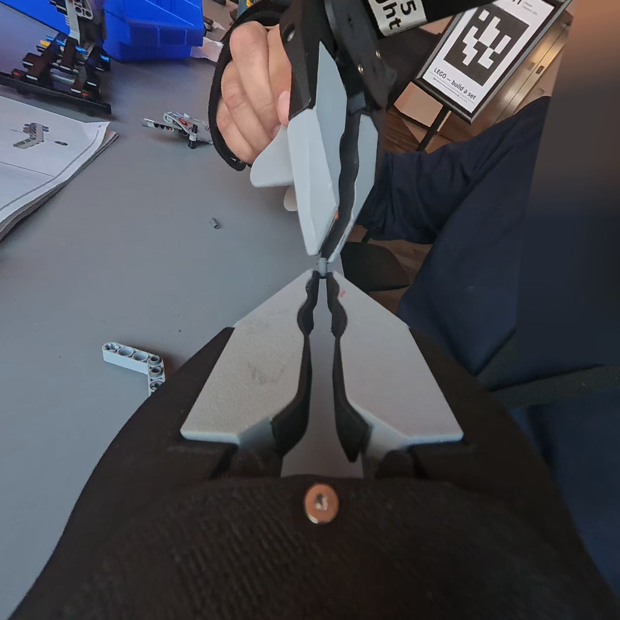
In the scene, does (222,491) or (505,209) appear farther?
(505,209)

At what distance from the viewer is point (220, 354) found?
0.286ft

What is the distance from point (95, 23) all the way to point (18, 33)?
0.121m

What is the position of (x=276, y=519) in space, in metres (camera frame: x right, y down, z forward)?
(-0.005, 0.034, 0.049)

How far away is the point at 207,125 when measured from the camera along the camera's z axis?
344mm

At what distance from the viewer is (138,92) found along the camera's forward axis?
375 mm

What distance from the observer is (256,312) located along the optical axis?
104 mm

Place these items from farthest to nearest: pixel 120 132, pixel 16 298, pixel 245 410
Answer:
pixel 120 132, pixel 16 298, pixel 245 410

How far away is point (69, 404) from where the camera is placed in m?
0.144

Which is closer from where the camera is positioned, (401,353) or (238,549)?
(238,549)

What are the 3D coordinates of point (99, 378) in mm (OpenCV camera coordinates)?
(-106, 35, 155)

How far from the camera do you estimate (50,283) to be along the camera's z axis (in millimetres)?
177

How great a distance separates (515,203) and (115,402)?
33.4cm

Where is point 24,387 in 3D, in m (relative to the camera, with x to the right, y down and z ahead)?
(-0.130, 0.035, 0.142)

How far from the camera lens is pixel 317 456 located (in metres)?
0.167

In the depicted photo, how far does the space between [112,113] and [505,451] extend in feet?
1.437

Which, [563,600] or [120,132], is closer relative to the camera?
[563,600]

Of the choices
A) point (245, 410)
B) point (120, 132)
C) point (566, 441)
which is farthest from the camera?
point (120, 132)

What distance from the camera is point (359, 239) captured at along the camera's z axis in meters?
1.776

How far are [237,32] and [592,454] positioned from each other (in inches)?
13.23

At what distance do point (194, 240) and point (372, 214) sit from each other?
255 mm

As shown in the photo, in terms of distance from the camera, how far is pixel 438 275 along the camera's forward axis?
11.87 inches

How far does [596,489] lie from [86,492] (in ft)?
0.870
